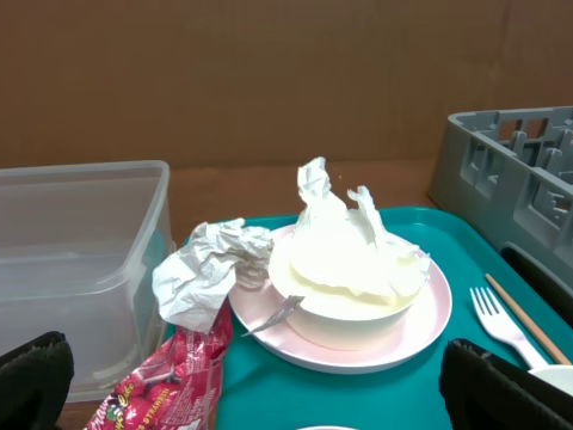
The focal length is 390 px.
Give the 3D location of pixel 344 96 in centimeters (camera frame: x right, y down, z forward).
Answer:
(8.2, -17.1, 56.5)

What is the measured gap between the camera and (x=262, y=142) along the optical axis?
1.937ft

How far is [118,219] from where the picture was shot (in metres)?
0.396

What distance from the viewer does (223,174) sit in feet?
1.862

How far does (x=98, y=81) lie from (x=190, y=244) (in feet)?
1.238

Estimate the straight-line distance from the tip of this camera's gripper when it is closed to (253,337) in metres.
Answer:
0.203

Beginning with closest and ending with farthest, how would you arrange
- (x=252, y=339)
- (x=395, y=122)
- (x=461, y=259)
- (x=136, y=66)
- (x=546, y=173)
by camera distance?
(x=252, y=339)
(x=546, y=173)
(x=461, y=259)
(x=136, y=66)
(x=395, y=122)

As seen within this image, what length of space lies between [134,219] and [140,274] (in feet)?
0.519

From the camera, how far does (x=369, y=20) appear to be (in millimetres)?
519

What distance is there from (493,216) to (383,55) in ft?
0.899

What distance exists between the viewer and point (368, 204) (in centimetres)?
32.8

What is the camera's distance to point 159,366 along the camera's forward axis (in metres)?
0.244

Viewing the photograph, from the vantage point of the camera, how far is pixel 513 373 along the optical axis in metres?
0.077

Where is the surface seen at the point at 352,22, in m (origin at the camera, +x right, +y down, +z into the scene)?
(0.086, -0.255, 0.518)

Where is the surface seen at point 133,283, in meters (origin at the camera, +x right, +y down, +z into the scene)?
(-0.099, 0.044, 0.243)

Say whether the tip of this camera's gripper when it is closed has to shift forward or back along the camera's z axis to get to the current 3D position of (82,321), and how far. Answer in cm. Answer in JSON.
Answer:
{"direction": "forward", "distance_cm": 14.4}

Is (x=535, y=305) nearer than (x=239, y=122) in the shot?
Yes

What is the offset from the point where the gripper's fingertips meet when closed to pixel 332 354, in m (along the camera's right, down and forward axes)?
(0.040, 0.064, 0.180)

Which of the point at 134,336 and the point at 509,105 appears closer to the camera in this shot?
the point at 134,336

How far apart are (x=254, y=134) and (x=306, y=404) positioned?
0.415 meters

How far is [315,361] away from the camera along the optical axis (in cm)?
26.3

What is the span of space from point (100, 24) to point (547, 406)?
58.8 cm

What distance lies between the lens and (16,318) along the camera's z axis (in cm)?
23.2

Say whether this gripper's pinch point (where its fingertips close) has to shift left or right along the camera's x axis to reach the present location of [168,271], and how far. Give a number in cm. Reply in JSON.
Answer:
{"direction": "left", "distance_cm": 7.8}

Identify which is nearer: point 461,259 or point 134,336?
point 134,336

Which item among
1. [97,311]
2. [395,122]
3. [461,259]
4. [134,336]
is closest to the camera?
[97,311]

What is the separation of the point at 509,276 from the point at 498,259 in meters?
0.022
